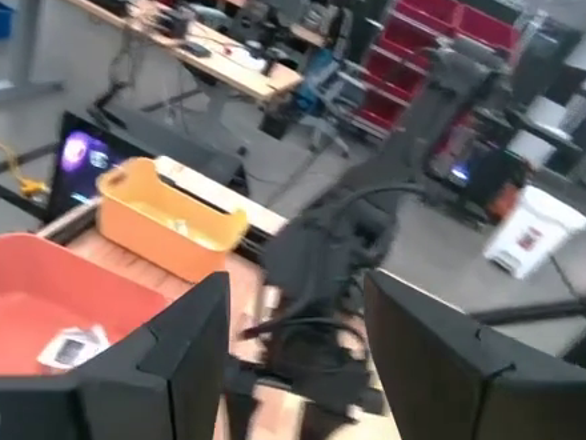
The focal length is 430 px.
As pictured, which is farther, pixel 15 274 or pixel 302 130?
pixel 302 130

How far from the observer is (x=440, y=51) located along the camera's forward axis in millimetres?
473

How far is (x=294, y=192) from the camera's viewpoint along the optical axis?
9.849 ft

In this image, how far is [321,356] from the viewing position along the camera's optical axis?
0.338m

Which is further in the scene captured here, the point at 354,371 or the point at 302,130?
the point at 302,130

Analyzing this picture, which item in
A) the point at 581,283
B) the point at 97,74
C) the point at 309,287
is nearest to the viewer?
the point at 309,287

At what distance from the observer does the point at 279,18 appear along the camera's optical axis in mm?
2307

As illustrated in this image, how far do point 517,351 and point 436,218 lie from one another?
12.609ft

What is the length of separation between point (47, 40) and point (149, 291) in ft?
11.668

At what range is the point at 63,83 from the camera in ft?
8.961

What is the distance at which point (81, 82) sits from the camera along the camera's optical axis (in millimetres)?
2866

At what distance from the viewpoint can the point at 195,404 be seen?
0.070 metres

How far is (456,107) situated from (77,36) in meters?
3.961

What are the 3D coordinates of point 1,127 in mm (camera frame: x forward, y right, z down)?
(2115, -1514, -482)

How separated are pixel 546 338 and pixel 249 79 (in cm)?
217.4

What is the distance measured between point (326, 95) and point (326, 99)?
1.48 inches

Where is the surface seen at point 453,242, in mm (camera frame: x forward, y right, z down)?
(3460, 1243, 171)

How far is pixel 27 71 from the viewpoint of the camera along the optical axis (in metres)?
2.417

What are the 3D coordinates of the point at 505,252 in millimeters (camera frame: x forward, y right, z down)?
(3438, 1627, 251)

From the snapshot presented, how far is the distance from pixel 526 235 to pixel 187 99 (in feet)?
8.997

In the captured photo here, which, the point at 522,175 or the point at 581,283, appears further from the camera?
the point at 522,175

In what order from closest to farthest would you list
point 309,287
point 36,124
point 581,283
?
point 309,287 → point 36,124 → point 581,283

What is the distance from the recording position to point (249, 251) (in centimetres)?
70.5
